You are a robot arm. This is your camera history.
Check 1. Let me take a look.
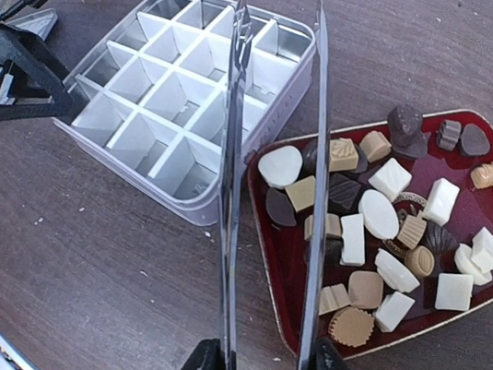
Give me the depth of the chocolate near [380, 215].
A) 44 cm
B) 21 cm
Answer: B
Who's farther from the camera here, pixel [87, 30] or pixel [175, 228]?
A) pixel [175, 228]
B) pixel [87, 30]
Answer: B
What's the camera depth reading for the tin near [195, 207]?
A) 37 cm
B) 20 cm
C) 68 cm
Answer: B
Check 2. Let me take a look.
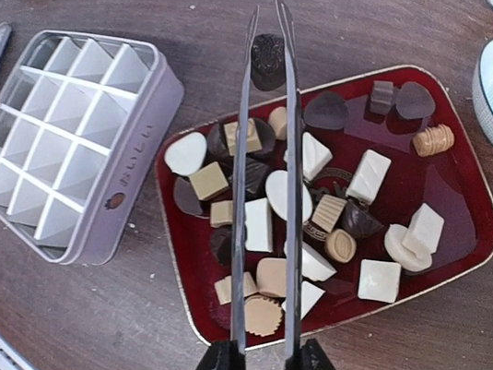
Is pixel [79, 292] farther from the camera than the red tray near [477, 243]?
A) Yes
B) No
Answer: A
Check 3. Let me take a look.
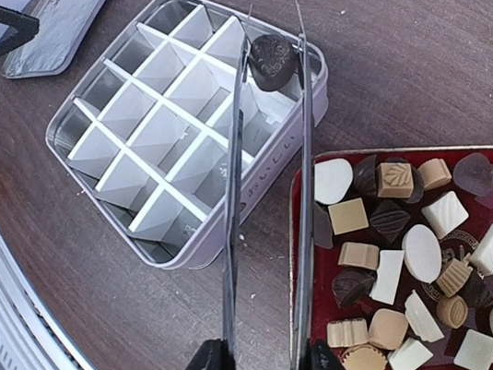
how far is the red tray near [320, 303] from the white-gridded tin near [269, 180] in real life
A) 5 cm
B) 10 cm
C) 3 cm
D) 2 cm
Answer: B
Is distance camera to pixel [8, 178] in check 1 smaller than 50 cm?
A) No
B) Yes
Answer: B
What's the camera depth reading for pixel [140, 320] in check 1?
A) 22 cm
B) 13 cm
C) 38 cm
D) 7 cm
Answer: A
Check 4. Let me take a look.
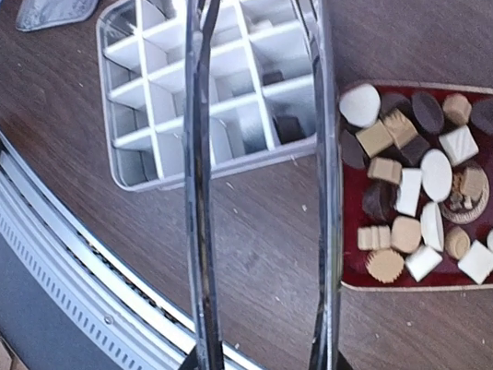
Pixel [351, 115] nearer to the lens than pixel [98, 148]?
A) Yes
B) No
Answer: A
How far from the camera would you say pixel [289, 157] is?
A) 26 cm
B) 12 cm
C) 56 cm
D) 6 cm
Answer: A
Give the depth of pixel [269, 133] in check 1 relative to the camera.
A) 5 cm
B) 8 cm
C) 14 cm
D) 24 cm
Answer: D
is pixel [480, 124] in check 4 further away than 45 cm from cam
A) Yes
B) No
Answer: B
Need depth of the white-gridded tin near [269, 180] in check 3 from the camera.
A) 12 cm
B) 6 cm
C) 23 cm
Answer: C
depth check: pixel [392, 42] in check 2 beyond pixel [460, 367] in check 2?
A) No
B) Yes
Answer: B
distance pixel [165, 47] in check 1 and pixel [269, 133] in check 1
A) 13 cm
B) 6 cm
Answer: A
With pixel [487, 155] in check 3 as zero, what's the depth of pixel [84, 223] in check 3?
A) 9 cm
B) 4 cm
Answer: A
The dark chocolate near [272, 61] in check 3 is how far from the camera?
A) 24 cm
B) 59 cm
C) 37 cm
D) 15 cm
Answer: D
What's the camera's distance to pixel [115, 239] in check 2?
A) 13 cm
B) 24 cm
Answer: B
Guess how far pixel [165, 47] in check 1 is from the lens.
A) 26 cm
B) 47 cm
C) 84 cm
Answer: A
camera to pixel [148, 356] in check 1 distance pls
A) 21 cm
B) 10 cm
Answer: A
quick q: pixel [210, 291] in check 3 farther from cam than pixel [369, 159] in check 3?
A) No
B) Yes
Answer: B
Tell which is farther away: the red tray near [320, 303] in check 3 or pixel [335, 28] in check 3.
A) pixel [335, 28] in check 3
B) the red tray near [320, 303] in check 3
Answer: A
